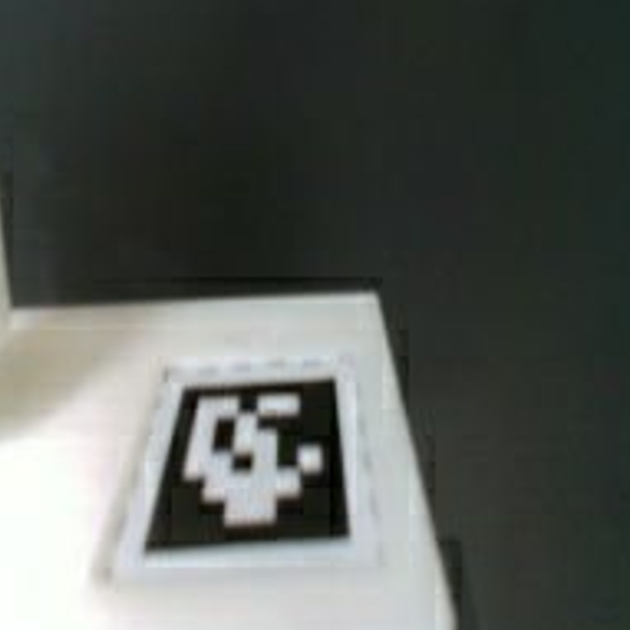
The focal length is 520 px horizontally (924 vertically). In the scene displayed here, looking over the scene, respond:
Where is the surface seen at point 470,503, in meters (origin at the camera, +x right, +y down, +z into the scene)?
(0.047, 0.032, 0.160)

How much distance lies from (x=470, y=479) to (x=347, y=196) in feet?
0.206

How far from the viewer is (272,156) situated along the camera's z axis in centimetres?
13.4

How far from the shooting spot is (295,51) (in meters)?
0.129

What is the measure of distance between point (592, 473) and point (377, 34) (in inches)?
3.98

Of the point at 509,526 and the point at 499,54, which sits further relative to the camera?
the point at 509,526

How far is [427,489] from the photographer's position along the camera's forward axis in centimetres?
15.8

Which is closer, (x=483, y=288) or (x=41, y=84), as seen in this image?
(x=41, y=84)

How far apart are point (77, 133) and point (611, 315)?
14.8 cm

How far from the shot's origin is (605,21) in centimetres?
13.5

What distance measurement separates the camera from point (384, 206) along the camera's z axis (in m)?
0.139

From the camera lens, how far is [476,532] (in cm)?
16.3

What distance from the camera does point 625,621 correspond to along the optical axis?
0.175m

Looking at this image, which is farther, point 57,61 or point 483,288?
point 483,288

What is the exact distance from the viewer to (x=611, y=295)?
150 mm

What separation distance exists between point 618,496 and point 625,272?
0.042 metres

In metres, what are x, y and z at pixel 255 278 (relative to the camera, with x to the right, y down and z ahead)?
(-0.016, -0.006, 0.140)

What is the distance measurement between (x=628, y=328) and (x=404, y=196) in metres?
0.071

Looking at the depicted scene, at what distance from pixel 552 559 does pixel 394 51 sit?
0.104 m

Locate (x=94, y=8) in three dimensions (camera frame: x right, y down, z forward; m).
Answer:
(-0.053, -0.041, 0.123)

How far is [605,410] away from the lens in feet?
0.518
